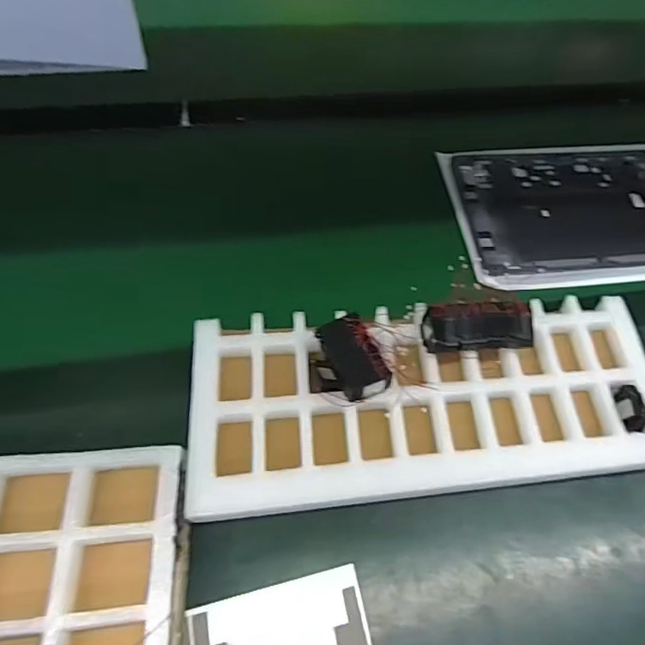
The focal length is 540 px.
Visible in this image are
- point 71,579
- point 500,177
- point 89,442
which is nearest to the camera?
point 71,579

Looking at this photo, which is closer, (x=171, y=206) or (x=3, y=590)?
(x=3, y=590)

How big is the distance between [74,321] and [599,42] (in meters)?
1.176

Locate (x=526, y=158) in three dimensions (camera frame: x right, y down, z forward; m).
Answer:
(0.239, -0.192, 0.604)

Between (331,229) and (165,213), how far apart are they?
0.754ft

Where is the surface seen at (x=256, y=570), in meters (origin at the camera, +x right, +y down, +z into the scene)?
(-0.044, 0.169, 0.380)

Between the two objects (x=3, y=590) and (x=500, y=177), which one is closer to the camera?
(x=3, y=590)

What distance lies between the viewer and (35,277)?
57.0cm

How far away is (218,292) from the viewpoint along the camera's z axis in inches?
29.04

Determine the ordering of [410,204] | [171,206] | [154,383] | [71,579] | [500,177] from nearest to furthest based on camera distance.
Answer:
1. [71,579]
2. [154,383]
3. [500,177]
4. [171,206]
5. [410,204]

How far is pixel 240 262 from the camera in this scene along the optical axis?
752mm

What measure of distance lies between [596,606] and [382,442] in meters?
0.187

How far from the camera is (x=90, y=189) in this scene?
0.620 meters

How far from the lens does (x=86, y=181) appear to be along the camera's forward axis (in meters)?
0.617

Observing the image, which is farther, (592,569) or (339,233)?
(339,233)

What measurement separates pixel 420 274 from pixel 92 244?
1.422ft

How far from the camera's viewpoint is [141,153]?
0.670 meters

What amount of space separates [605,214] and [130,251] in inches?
21.50

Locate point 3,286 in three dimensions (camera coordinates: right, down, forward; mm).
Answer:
(-296, -35, 539)

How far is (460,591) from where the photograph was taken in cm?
37.1

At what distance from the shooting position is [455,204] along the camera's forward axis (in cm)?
55.8

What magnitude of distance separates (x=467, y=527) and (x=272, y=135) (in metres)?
0.577

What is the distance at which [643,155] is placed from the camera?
604 millimetres
